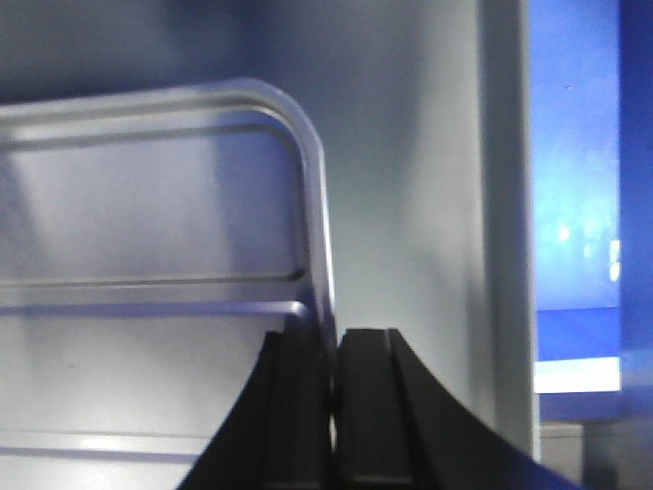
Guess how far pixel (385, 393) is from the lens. ~87 mm
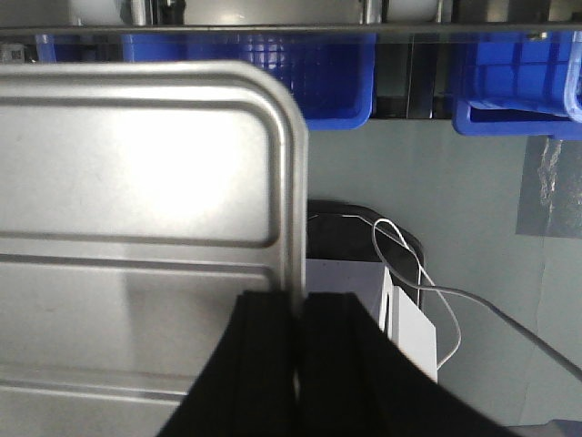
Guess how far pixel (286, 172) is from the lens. ~128 mm
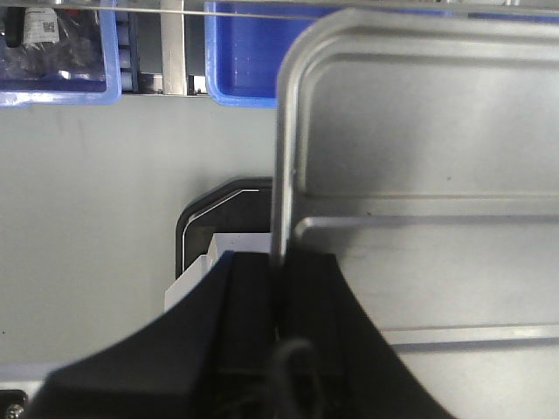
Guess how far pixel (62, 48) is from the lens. ~664 mm
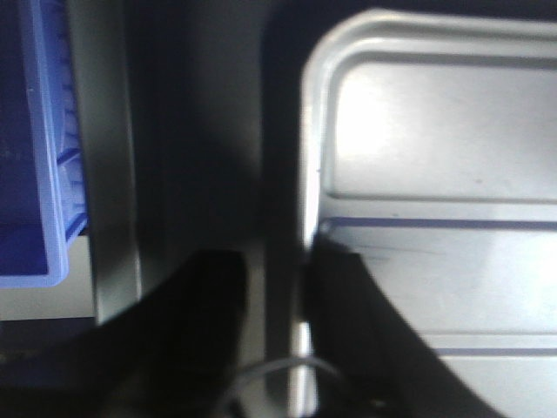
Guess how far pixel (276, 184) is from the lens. ~123 mm
